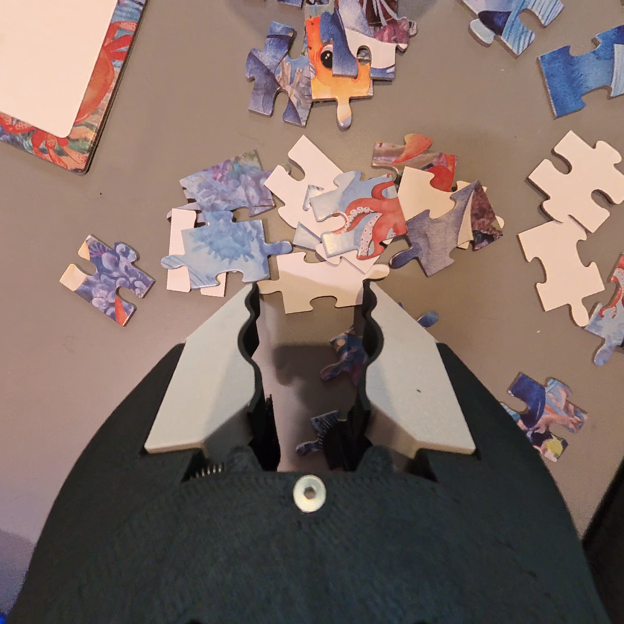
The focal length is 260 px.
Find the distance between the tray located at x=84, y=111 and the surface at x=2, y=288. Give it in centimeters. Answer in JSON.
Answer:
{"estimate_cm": 11.6}
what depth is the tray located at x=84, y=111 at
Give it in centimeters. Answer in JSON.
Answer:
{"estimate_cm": 15.0}
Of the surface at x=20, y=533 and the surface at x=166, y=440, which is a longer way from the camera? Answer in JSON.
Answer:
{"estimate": "surface at x=20, y=533"}
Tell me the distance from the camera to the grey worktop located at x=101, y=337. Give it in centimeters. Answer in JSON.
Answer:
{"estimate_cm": 15.9}
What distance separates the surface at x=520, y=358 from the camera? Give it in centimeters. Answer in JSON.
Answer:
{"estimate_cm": 15.3}
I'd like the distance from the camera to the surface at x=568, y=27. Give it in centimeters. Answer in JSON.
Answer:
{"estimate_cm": 14.2}
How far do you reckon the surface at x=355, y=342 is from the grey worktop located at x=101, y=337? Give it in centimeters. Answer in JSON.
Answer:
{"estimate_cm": 15.3}
